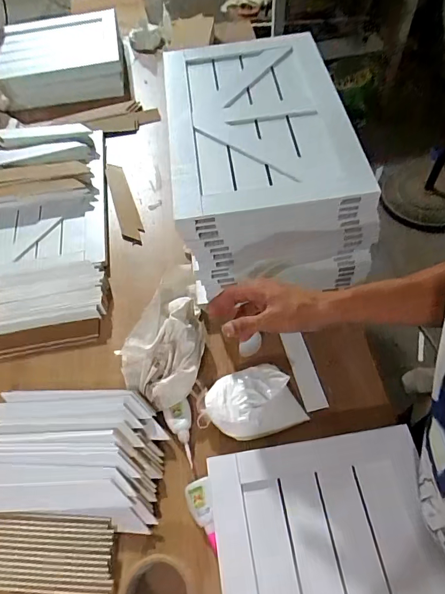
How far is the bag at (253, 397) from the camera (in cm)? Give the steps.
Endpoints: (200, 419), (289, 389)
Actual size ≈ 14.3 cm
Size in the image = √((289 − 200)² + (419 − 389)²) = 94 px
Focal length ≈ 410 px
Depth = focal length × actual size / size in the image = 410 × 14.3 / 94 = 62.4 cm
